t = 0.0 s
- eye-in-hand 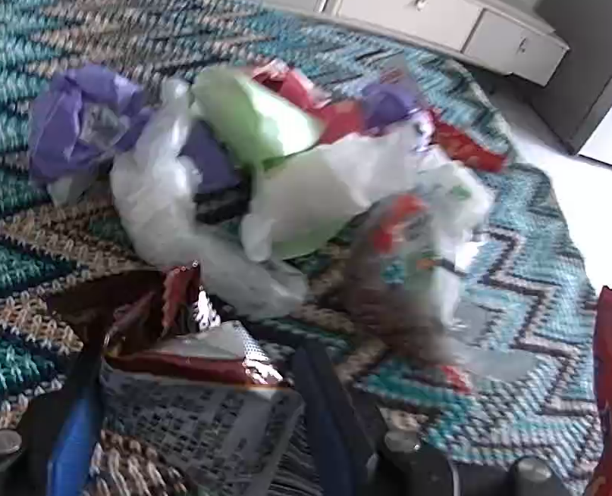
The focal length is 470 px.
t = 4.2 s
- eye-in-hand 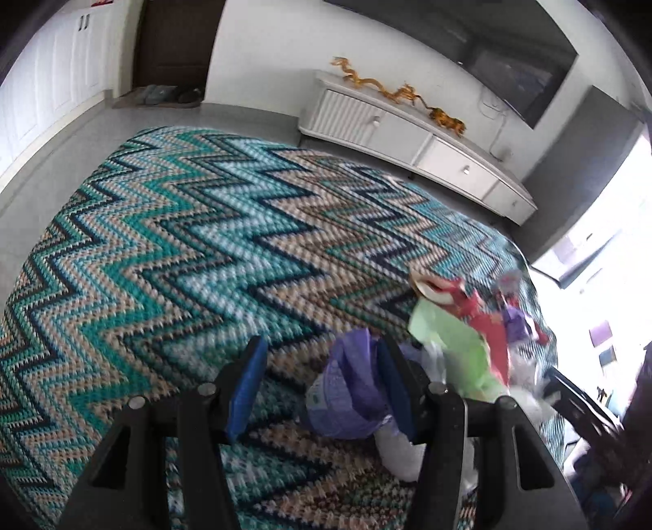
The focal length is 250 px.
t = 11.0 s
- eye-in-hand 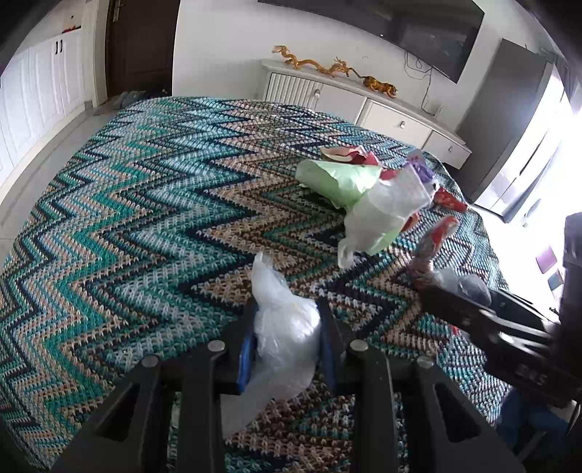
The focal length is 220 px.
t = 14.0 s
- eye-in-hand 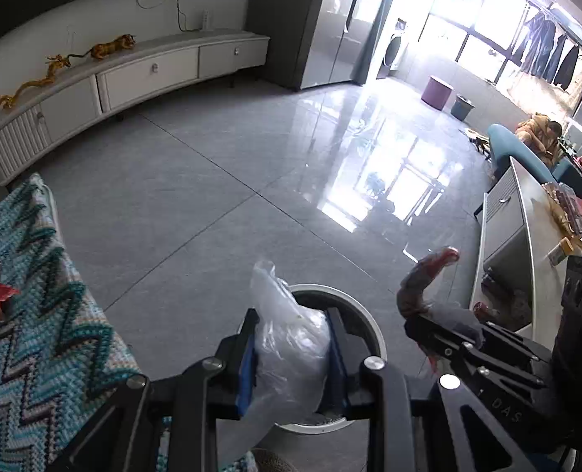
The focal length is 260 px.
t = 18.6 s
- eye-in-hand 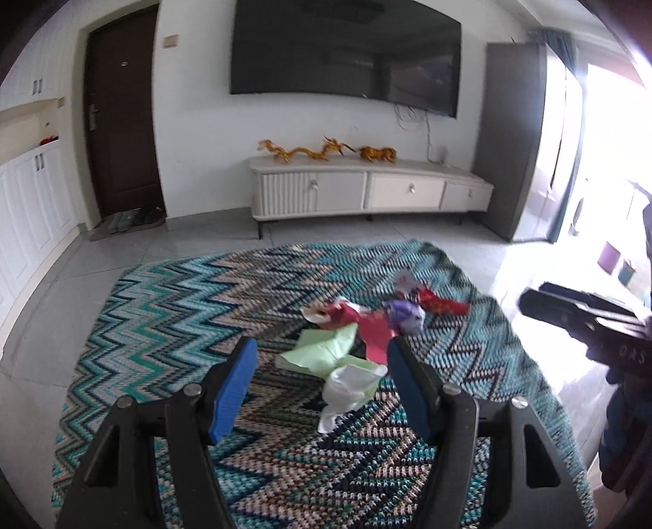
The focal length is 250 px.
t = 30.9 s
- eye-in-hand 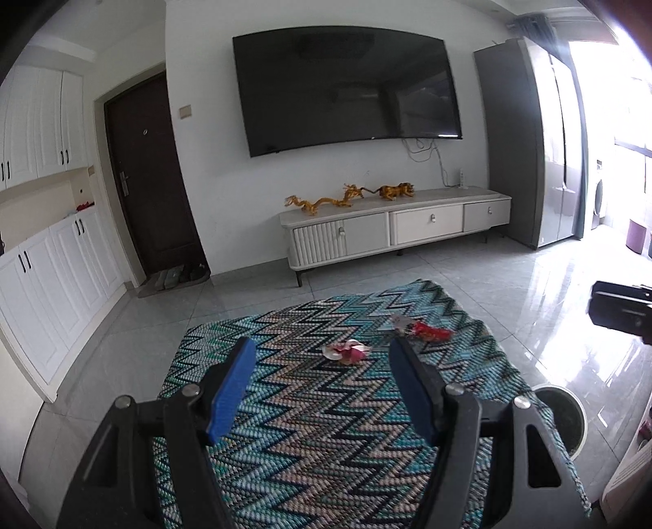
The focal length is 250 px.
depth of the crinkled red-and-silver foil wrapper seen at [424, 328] Approximately 386 millimetres.
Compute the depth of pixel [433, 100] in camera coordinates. Approximately 1378 millimetres.
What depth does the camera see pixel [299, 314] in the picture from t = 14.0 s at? Approximately 102 millimetres.
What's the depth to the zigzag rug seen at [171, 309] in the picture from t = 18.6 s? Approximately 283 millimetres.
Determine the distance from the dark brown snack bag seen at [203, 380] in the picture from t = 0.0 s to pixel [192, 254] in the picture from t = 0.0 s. Approximately 80 millimetres.
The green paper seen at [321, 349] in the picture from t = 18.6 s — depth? Approximately 207 millimetres.
